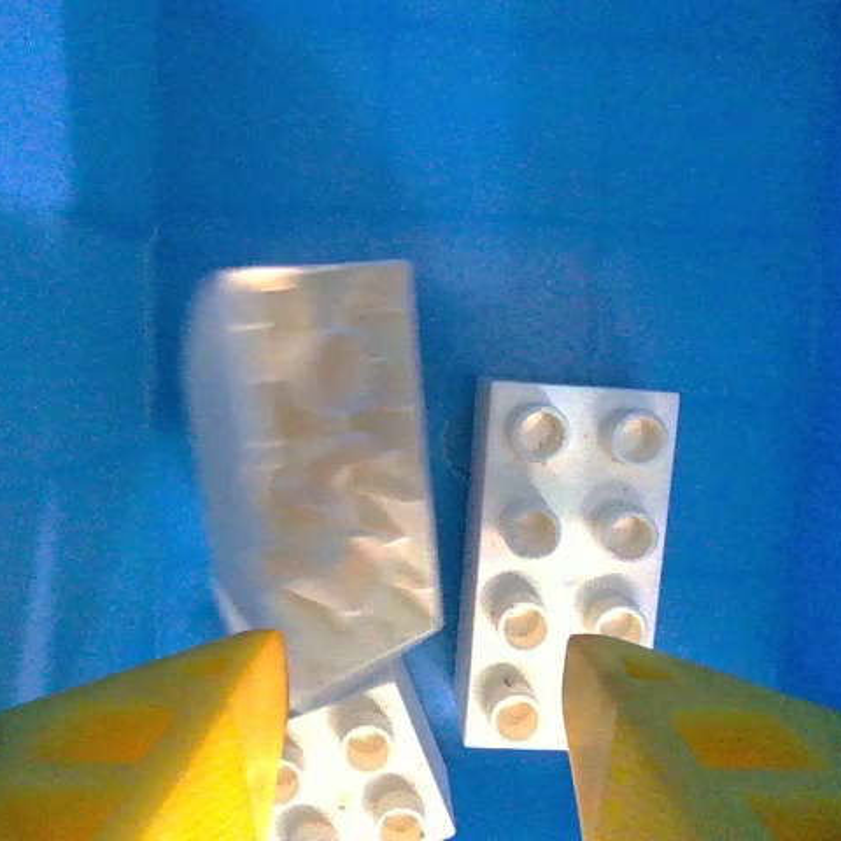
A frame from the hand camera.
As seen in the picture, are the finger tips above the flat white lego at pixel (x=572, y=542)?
No.
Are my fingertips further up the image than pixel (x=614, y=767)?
Yes.
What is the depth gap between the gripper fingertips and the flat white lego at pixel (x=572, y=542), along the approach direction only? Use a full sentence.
Only counting the approach direction, the flat white lego at pixel (x=572, y=542) is forward of the fingertip plane by 24 mm.
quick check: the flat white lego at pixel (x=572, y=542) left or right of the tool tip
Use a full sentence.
To center on the flat white lego at pixel (x=572, y=542), the arm must translate right.
